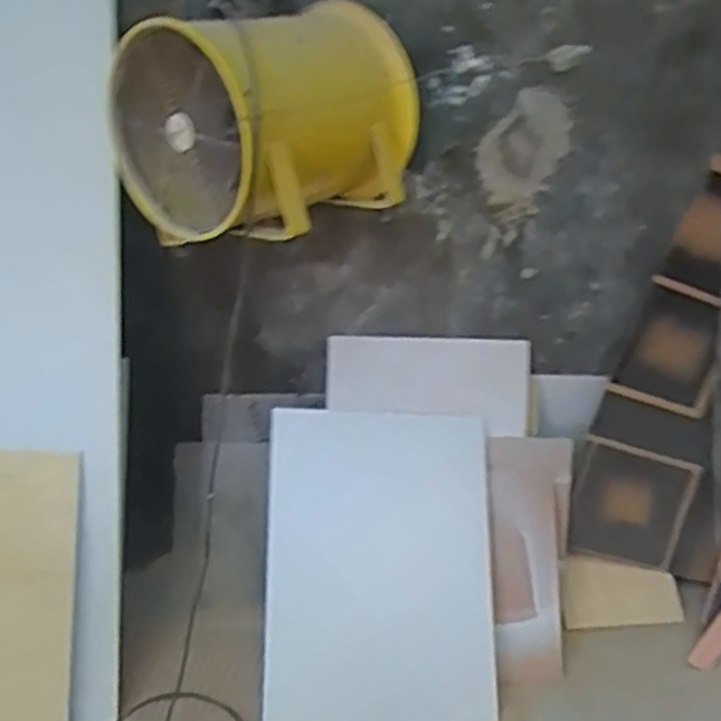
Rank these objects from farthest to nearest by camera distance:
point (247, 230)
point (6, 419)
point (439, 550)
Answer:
1. point (439, 550)
2. point (6, 419)
3. point (247, 230)

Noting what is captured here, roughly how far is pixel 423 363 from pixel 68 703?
108.0cm

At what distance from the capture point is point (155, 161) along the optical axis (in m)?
1.26

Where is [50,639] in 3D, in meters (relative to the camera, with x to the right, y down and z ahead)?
(-0.667, 0.602, 1.720)

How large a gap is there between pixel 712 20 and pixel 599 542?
1.27 meters

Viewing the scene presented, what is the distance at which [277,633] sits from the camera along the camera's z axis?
179.1 centimetres

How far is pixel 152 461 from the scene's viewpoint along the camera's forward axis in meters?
1.86

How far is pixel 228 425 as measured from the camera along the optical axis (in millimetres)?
1840

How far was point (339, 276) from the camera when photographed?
177.1 centimetres

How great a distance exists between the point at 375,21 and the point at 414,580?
4.078ft

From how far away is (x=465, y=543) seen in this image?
1888mm

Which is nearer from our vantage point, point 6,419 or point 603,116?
point 6,419

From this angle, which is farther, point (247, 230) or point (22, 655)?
point (22, 655)

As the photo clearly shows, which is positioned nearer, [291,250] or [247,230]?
[247,230]

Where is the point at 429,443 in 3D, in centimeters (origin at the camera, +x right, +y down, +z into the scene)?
(16.9, 20.1, 192.6)

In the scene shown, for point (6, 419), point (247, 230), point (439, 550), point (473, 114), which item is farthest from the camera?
point (439, 550)

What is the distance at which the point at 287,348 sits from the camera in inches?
71.38

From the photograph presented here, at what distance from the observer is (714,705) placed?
6.178 ft

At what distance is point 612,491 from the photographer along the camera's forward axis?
2.02 m

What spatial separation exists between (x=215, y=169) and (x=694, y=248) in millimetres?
1197

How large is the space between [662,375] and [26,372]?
57.66 inches

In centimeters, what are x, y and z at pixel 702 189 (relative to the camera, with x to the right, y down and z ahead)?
(78.8, -39.4, 180.5)

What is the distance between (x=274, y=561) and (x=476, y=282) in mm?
808
